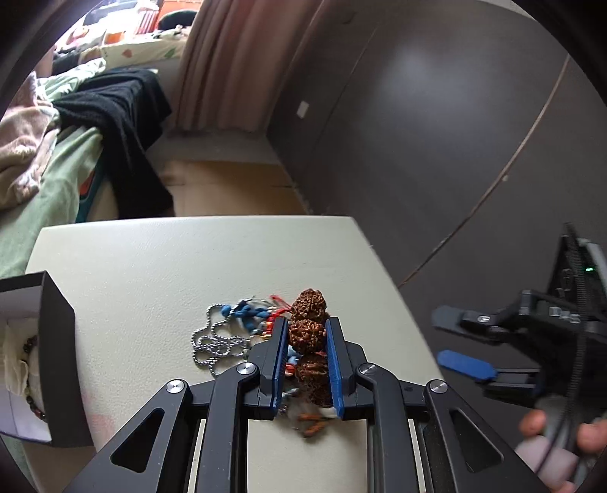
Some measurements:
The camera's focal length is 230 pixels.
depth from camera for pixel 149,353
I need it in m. 0.140 m
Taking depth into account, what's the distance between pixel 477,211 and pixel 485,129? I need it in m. 0.218 m
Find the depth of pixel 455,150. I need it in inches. 18.3 in
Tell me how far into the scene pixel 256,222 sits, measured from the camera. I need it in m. 0.270 m
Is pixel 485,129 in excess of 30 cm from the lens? yep
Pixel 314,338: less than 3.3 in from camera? nope
